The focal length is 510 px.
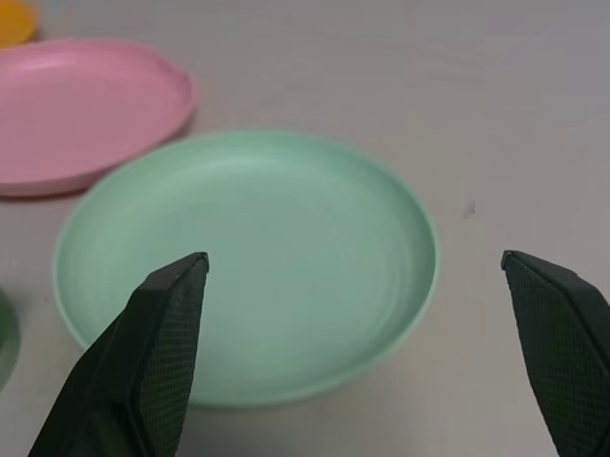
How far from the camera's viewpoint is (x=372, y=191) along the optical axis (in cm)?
29.8

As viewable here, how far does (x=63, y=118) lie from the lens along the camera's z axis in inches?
14.39

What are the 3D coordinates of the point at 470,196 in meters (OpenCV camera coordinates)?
(0.105, -0.020, 0.319)

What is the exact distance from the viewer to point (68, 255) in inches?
9.86

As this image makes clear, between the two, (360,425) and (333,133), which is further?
(333,133)

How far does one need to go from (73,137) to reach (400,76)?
258 mm

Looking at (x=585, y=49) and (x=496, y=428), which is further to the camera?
(x=585, y=49)

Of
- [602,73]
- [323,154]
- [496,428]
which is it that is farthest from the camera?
[602,73]

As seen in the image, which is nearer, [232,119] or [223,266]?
[223,266]

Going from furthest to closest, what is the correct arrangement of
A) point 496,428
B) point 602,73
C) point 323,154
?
1. point 602,73
2. point 323,154
3. point 496,428

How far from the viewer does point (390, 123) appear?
1.231 ft

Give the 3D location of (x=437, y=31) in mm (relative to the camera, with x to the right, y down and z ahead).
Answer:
(127, -189, 482)

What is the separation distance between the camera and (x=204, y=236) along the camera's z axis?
287mm

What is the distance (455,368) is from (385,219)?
92mm

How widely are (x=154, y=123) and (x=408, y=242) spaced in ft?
0.670

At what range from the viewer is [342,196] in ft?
0.998

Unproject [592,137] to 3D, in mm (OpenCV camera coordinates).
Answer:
(210, -66, 363)

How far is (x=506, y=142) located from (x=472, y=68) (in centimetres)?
10.5

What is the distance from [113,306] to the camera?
248 millimetres

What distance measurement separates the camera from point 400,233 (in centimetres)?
27.8

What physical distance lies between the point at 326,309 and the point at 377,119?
181 millimetres

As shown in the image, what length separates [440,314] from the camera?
0.844ft

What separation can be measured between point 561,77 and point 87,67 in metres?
0.395
